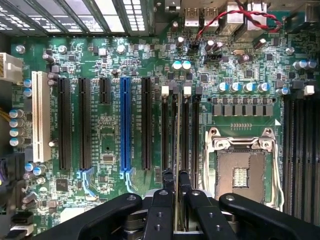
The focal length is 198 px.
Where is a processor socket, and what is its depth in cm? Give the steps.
Pixel: (239, 174)
Opposite edges: (204, 168), (278, 168)
Size in pixels = 278 - 204 = 74 px
Actual size ≈ 7.7 cm
Depth = focal length * actual size / size in pixels = 198 * 7.7 / 74 = 20.6 cm
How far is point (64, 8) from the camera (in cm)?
14.8
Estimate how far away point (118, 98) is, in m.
0.198
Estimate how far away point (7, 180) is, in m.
0.159
